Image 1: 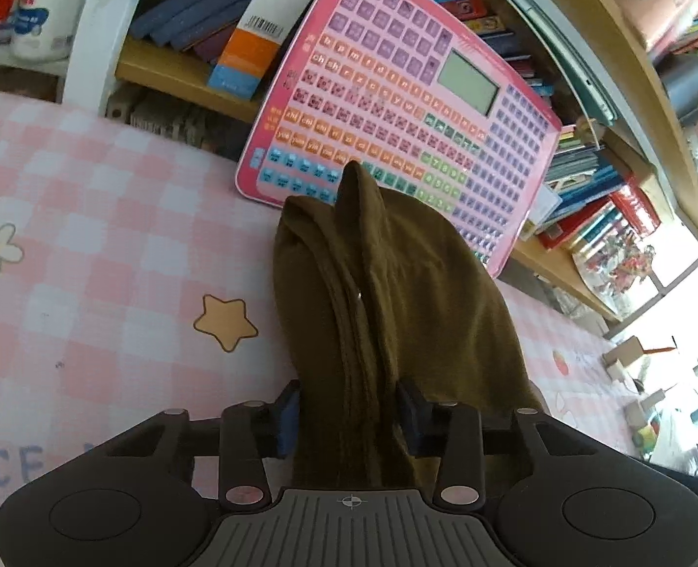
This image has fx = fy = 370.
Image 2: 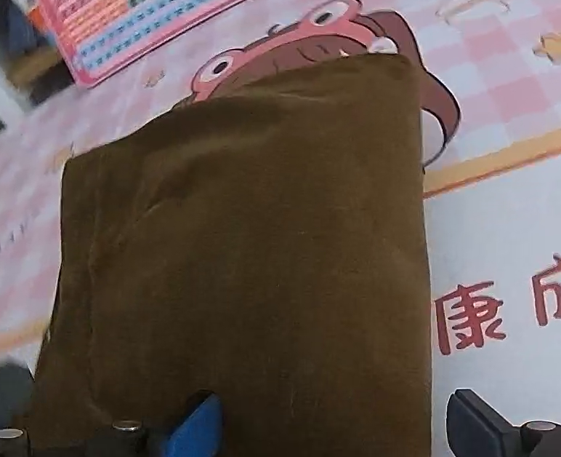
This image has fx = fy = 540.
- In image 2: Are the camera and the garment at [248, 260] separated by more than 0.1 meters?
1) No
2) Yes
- 2)
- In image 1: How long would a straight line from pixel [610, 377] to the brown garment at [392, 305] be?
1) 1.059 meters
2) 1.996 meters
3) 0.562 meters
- 3)
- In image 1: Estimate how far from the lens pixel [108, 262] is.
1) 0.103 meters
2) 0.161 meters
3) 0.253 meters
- 2)
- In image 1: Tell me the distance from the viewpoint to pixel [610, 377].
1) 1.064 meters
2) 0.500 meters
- 2)
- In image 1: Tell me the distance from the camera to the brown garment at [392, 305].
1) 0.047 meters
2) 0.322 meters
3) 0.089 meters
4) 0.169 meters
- 4)
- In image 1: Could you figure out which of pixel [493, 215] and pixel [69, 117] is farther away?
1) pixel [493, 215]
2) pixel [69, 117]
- 1)
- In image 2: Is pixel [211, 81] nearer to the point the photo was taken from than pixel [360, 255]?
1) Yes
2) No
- 2)
